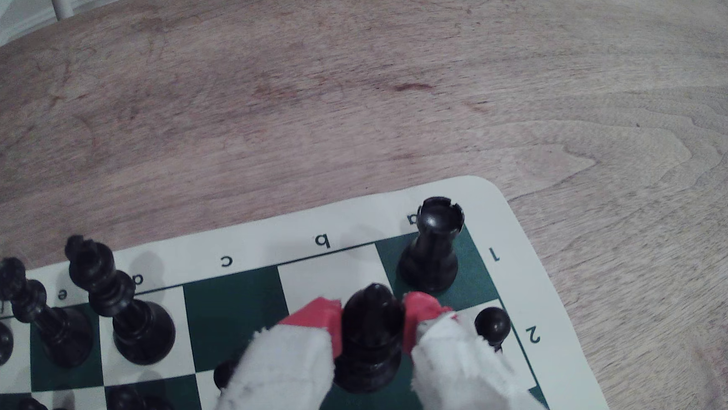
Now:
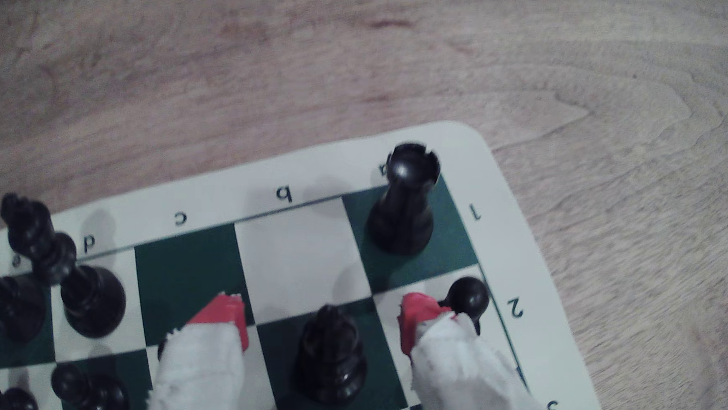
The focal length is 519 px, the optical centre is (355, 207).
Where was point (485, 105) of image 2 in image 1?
[501, 159]
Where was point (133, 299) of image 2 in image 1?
[182, 331]
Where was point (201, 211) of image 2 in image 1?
[246, 254]
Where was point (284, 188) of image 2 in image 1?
[322, 236]
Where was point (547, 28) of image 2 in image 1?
[556, 85]
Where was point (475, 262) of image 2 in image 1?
[497, 297]
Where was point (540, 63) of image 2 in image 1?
[550, 118]
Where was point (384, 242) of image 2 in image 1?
[414, 281]
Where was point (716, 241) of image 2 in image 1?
[715, 269]
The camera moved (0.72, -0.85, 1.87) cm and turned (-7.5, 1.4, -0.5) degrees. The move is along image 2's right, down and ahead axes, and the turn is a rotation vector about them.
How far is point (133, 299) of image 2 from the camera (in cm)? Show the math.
Same point in image 1: (182, 331)
Lens distortion: too large to triangulate
Estimated depth ≈ 15.5 cm
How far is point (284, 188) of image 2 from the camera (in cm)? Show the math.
Same point in image 1: (322, 236)
Lens distortion: small
Without the rotation = (322, 236) rotated by (7.5, -1.4, 0.5) degrees = (309, 168)
Shift in x = 309 - 284 = 25 px
Pixels from centre = 309 - 355 = -46 px
Depth = (focal length × move right - pixels from centre × move ahead) / shift = (519 × 0.72 - (-46) × 1.87) / 25 = (373.68 - (-86.02)) / 25 = 459.7 / 25 = 18.4 cm
